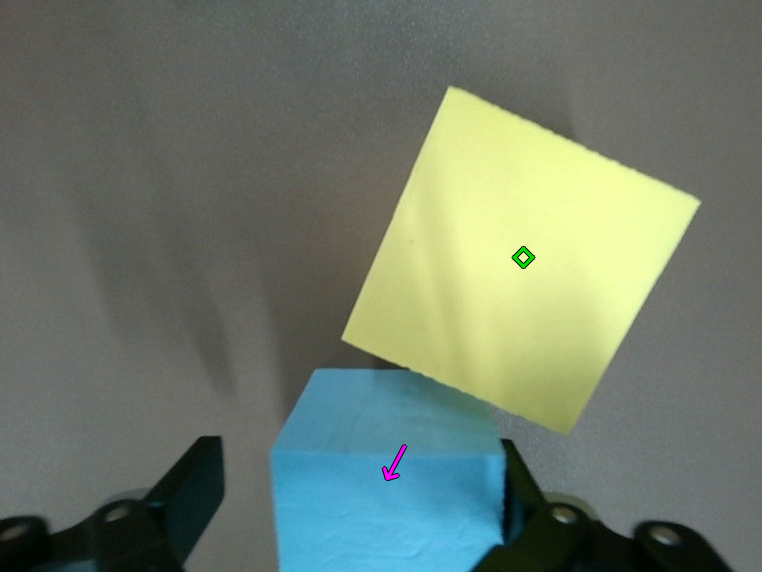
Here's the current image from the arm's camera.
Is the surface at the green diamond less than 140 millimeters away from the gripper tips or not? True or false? true
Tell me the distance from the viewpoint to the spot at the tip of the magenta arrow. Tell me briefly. About 116 millimeters.
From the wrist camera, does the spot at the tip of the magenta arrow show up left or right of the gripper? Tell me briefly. My answer: right.
